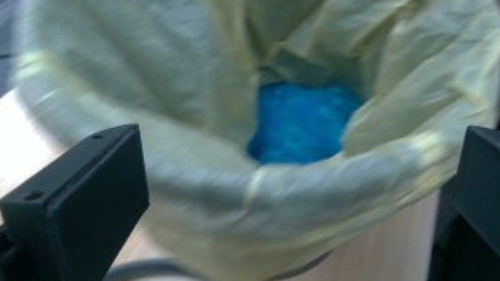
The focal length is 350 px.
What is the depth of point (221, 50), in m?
0.27
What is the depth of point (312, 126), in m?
0.32
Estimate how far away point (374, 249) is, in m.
0.39
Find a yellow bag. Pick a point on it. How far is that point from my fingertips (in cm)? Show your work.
Where the fingertips would meet: pixel (296, 135), depth ~ 10.8 cm
Yellow bag: pixel (157, 37), depth ~ 24.0 cm
Forward = object depth - fingertip depth = 24.0 - 10.8 = 13.2 cm
Right of the fingertips ~ -9.0 cm
Down from the fingertips ~ -7.4 cm
Distance = sqrt(forward**2 + right**2 + down**2) = sqrt(13.2**2 + (-9.0)**2 + (-7.4)**2) = 17.6 cm
